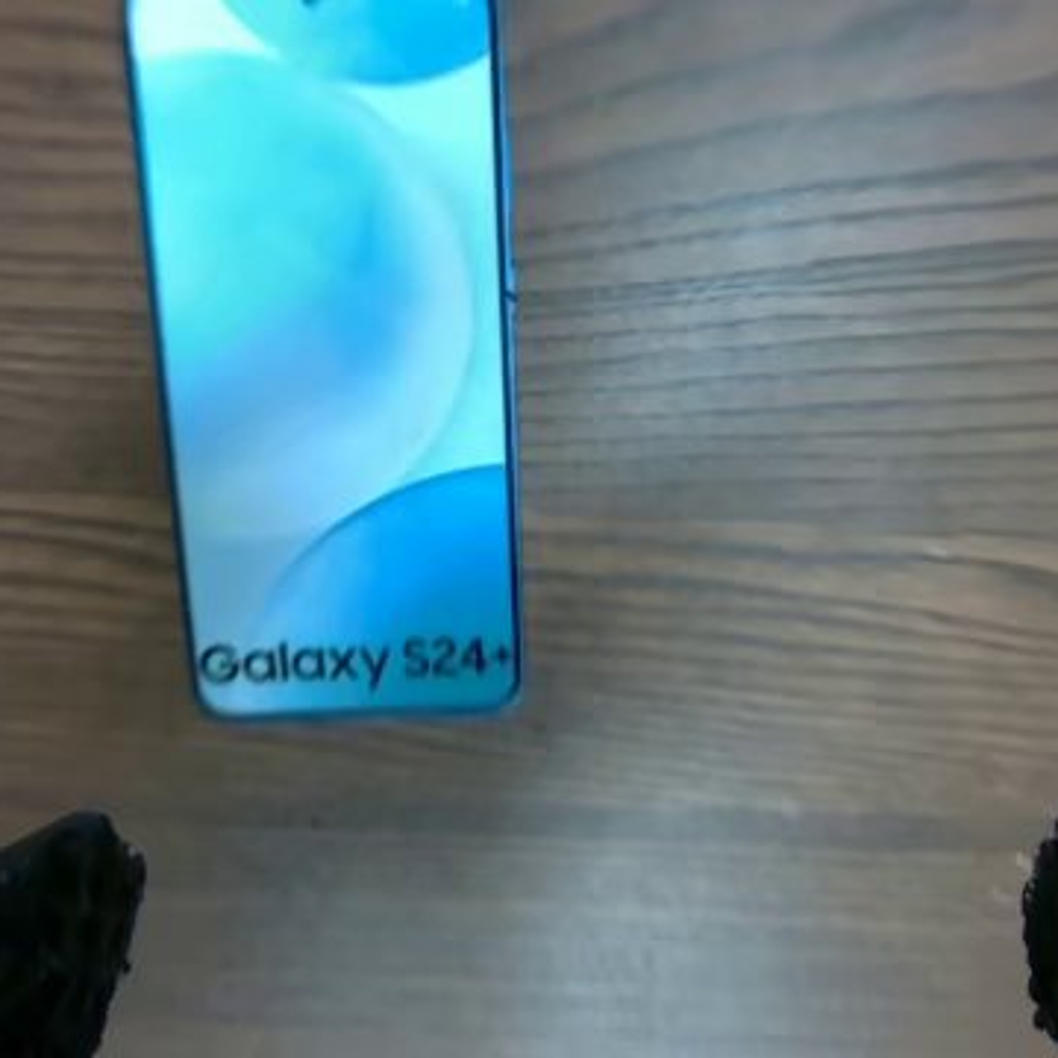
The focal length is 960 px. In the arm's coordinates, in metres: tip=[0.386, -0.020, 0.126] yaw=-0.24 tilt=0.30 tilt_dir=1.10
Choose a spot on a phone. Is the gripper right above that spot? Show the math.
Phone: pixel (321, 121)
Spot straight below the gripper: (553, 582)
Error right in the image ≈ -0.048 m
Error up in the image ≈ 0.098 m
Image right, in the arm's axes = (cos(yaw), sin(yaw)) = (cos(-0.24), sin(-0.24)) = (0.971, -0.238)
Image up, in the arm's axes = (-sin(yaw), cos(yaw)) = (0.238, 0.971)
Move = error right × image right + error up × image up = -0.048 × (0.971, -0.238) + 0.098 × (0.238, 0.971) = (-0.023, 0.107) m
New position = tip + move = (0.386, -0.020) + (-0.023, 0.107) = (0.363, 0.087) m
Distance to move = √((-0.023)² + 0.107²) = 0.109 m
Lined up (within 0.02 m)? 0.109 ≥ 0.02, so no
